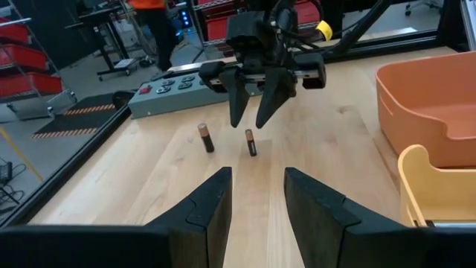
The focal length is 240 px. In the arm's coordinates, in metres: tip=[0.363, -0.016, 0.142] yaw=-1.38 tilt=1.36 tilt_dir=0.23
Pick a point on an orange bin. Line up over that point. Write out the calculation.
Orange bin: pixel (425, 86)
Where the gripper would land: below the image
Offset right in the image ≈ 0.243 m
Offset up in the image ≈ 0.246 m
Image right, in the arm's axes = (cos(yaw), sin(yaw)) = (cos(-1.38), sin(-1.38)) = (0.190, -0.982)
Image up, in the arm's axes = (-sin(yaw), cos(yaw)) = (0.982, 0.190)
Move = offset right × image right + offset up × image up = 0.243 × (0.190, -0.982) + 0.246 × (0.982, 0.190) = (0.288, -0.192) m
Target = tip + move = (0.363, -0.016) + (0.288, -0.192) = (0.651, -0.208) m
Length of the move = √(0.288² + (-0.192)²) = 0.346 m
Lined up before the move (within 0.02 m)? 0.346 ≥ 0.02, so no
